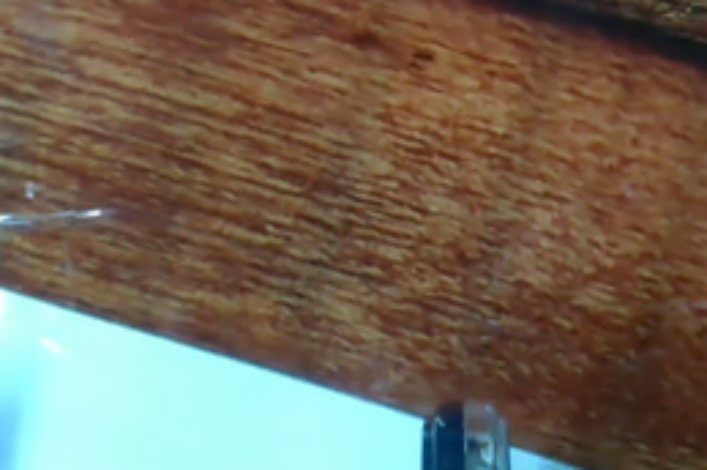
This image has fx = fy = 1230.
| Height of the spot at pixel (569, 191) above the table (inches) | 0 |
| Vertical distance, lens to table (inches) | 11 |
